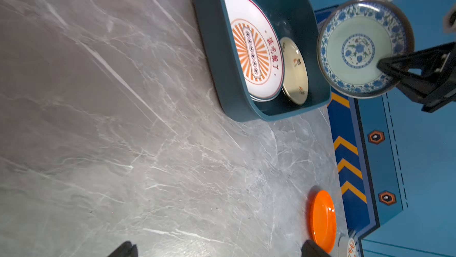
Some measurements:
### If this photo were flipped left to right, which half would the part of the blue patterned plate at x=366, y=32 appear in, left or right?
Left.

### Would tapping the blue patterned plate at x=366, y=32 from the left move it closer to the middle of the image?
No.

